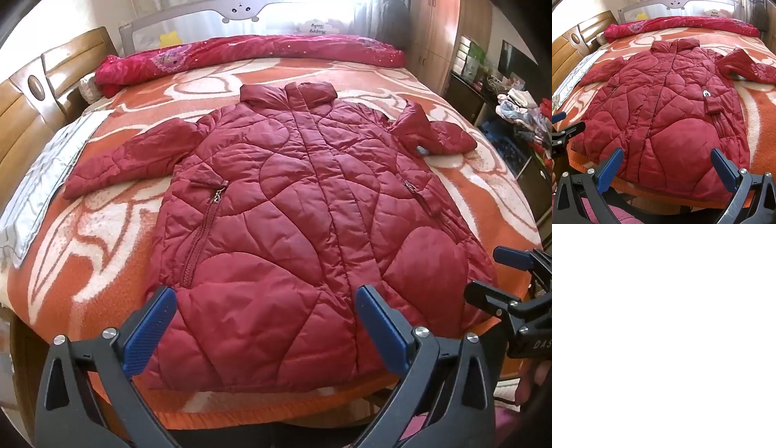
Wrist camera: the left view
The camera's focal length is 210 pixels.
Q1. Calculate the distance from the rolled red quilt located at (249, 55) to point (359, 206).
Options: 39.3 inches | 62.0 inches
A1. 39.3 inches

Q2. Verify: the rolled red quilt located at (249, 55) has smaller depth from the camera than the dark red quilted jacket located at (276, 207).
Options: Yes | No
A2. No

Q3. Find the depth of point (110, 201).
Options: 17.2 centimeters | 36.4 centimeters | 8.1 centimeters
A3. 36.4 centimeters

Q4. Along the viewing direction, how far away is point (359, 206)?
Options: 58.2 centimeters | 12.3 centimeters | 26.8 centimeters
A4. 26.8 centimeters

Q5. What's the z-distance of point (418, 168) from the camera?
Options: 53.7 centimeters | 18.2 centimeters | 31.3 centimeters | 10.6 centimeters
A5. 31.3 centimeters

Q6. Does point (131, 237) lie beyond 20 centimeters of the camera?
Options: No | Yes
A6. Yes

